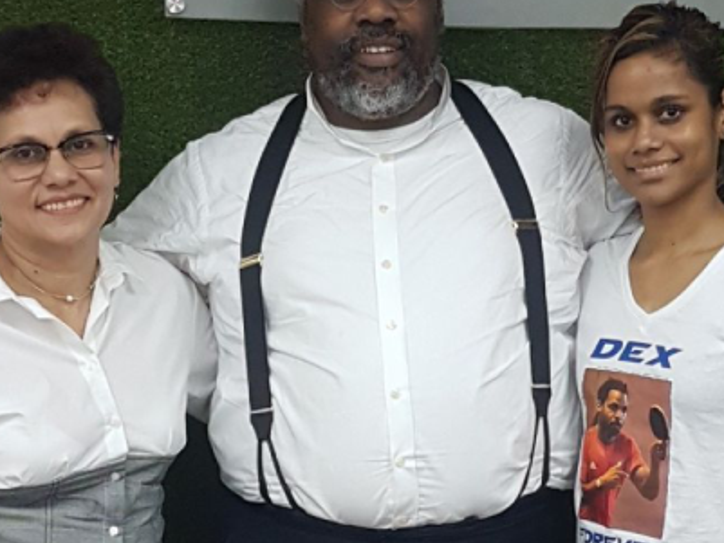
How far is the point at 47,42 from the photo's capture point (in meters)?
1.45

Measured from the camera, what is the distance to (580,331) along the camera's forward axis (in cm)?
156

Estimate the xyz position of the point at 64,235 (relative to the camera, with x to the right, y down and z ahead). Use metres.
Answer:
(-0.36, -0.04, 1.41)

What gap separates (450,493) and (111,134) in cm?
65

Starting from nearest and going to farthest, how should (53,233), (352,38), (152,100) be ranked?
(53,233), (352,38), (152,100)

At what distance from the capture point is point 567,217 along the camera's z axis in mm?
1661

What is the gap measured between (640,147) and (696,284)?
19 cm

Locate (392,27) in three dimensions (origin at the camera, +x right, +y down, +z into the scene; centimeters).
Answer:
(5, -36, 168)

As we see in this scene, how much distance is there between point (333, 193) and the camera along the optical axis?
166cm

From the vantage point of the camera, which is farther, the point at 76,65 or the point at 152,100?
the point at 152,100

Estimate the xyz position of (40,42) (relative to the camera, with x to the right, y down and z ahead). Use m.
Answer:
(-0.40, -0.29, 1.45)

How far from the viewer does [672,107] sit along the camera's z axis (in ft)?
4.73

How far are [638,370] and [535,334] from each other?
0.65 feet

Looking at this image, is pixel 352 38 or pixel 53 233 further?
pixel 352 38

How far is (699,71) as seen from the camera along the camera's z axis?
1.44m

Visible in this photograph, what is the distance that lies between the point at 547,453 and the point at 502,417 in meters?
0.08

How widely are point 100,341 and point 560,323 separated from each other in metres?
0.63

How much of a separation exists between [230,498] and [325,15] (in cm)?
74

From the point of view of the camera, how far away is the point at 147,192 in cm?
177

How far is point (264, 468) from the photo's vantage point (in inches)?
63.4

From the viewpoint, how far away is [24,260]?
146cm

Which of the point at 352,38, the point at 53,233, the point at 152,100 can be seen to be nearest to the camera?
the point at 53,233

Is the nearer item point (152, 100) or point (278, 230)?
point (278, 230)
